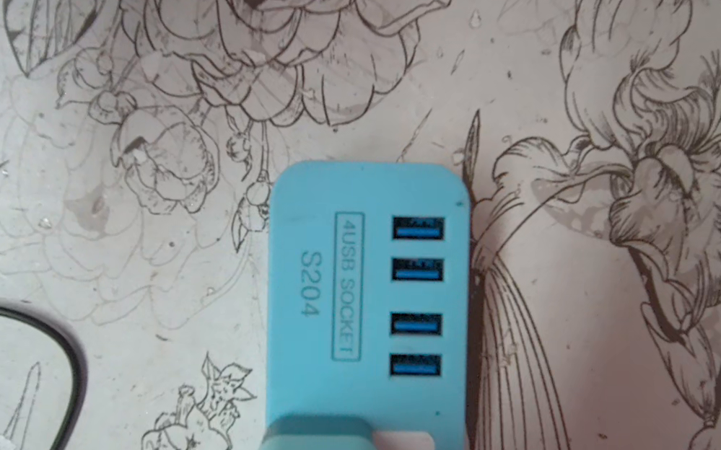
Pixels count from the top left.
the blue four-USB power strip at (310, 298) distance to camera (metres)	0.114
real distance the point at (617, 48) to the blue four-USB power strip at (310, 298) (metres)	0.123
the point at (318, 138) distance from viewpoint (metres)	0.147
dist the point at (255, 276) to the point at (118, 411) (metres)	0.055
the point at (389, 87) z-depth (metres)	0.150
viewer distance to the point at (191, 368) (metres)	0.141
